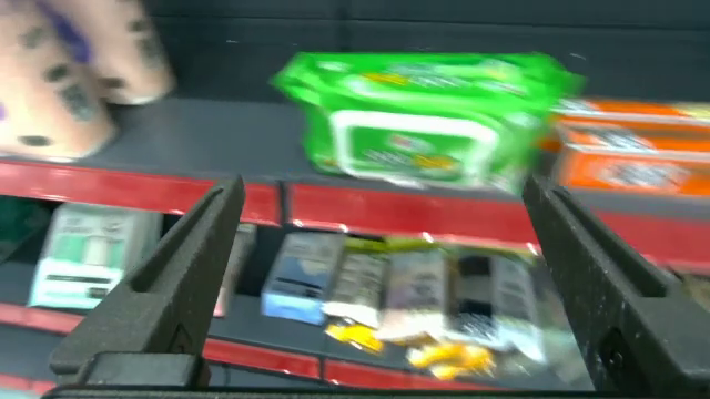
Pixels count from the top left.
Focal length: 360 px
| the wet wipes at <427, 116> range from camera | 262mm |
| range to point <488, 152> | 273mm |
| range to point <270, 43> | 561mm |
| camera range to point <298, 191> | 343mm |
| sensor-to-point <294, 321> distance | 687mm |
